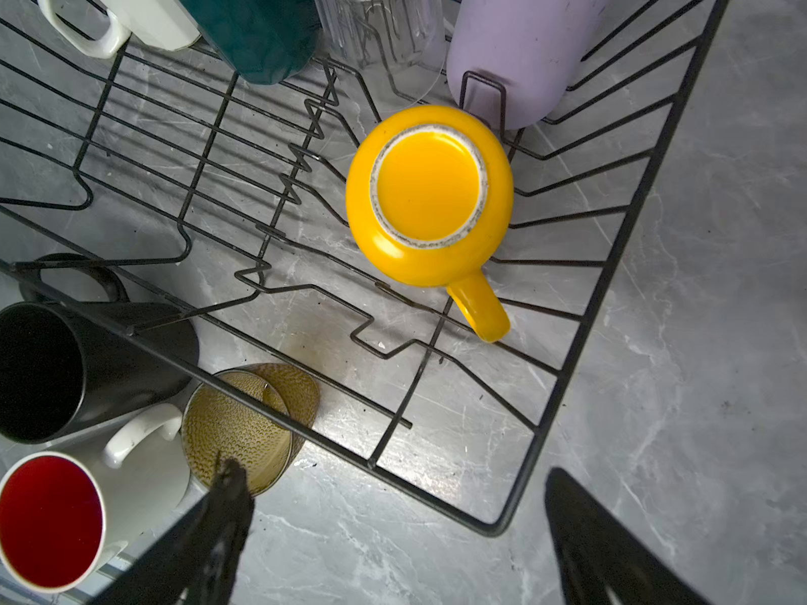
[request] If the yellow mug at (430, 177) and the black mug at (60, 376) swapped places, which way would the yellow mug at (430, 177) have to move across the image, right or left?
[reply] left
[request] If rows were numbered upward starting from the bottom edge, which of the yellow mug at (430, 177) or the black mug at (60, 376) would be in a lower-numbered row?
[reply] the black mug
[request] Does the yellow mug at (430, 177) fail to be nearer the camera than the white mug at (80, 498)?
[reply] no
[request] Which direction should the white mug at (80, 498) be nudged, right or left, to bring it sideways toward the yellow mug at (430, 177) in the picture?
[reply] right
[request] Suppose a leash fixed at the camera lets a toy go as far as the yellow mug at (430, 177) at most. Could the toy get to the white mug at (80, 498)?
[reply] no
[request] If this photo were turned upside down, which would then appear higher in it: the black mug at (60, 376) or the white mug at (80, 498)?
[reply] the white mug
